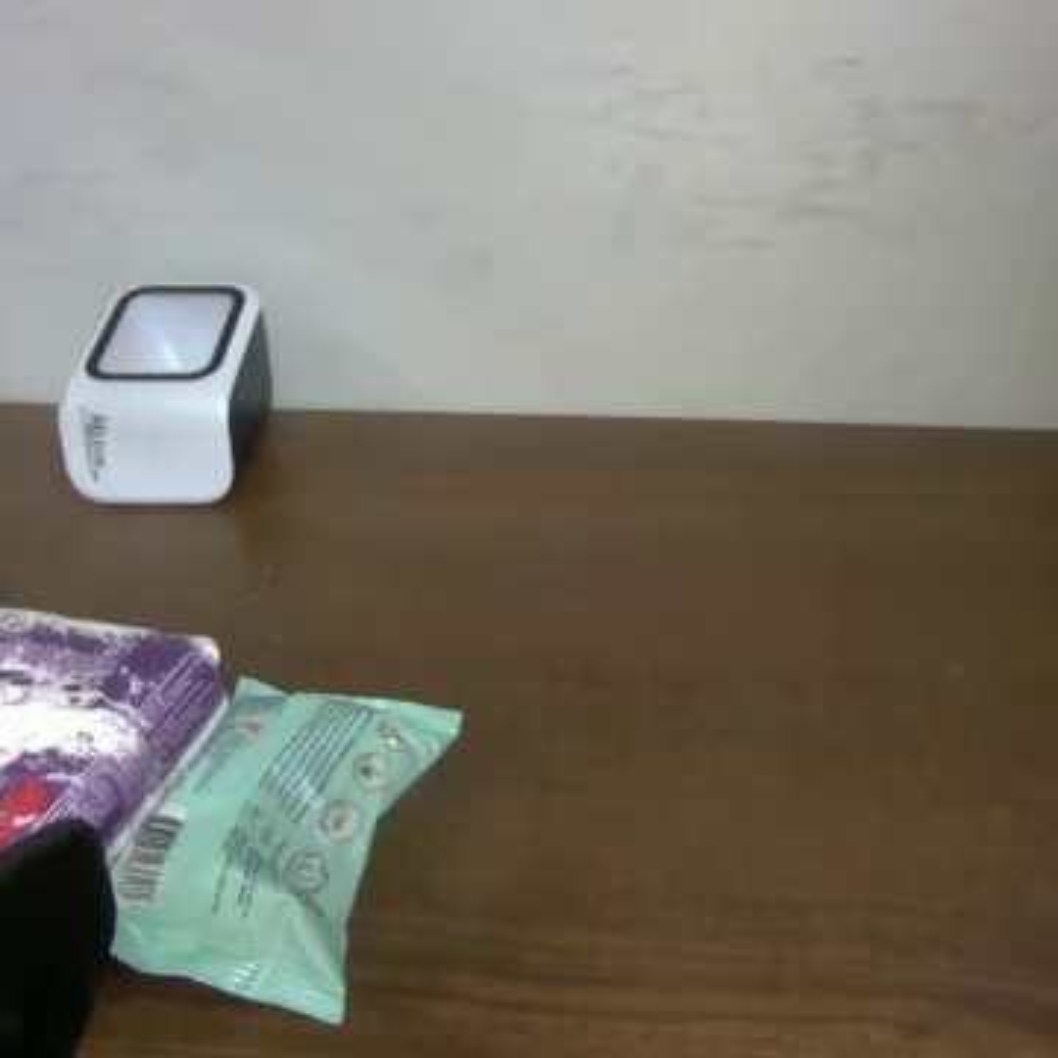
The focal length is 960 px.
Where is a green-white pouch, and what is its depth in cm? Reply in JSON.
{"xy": [239, 871], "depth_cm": 25.6}
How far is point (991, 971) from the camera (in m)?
0.280
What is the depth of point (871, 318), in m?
0.585
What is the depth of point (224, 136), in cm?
55.2
